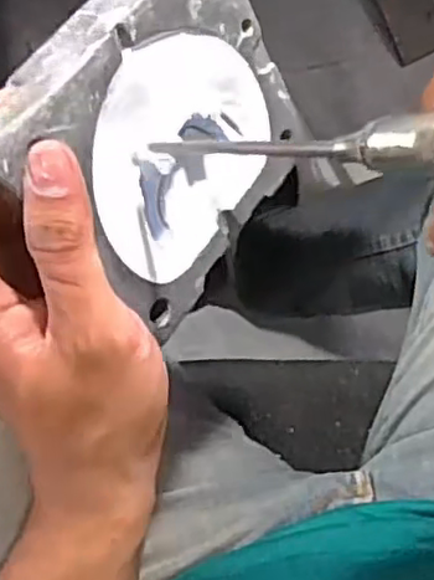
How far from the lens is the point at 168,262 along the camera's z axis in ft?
1.024

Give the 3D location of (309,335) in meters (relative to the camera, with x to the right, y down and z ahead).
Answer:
(0.118, 0.058, 0.984)

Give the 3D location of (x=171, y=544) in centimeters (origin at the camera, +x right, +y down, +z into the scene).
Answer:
(-2.5, 14.1, 44.2)

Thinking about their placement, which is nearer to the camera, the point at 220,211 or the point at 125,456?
the point at 125,456

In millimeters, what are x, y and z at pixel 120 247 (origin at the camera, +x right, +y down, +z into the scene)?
(-36, -16, 289)

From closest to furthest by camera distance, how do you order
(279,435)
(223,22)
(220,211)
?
(223,22)
(220,211)
(279,435)

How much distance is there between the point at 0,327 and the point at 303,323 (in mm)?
751

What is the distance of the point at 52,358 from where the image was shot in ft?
0.846

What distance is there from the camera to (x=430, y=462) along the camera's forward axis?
457 mm

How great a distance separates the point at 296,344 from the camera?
98.6cm

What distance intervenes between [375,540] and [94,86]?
0.751 feet

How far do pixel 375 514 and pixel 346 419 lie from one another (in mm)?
175

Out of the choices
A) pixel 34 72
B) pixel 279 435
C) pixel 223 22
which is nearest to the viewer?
pixel 34 72

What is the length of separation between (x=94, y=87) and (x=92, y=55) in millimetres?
11

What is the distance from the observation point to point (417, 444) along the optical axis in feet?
1.537

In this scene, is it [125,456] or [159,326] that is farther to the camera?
[159,326]

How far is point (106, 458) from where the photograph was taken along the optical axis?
0.274 metres

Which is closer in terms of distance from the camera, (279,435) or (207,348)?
(279,435)

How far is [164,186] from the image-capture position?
30.5 cm

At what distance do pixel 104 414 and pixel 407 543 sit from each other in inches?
6.26

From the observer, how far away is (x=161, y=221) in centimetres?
31.4

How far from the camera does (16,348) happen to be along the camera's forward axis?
260mm

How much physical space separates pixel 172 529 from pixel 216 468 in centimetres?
4.9
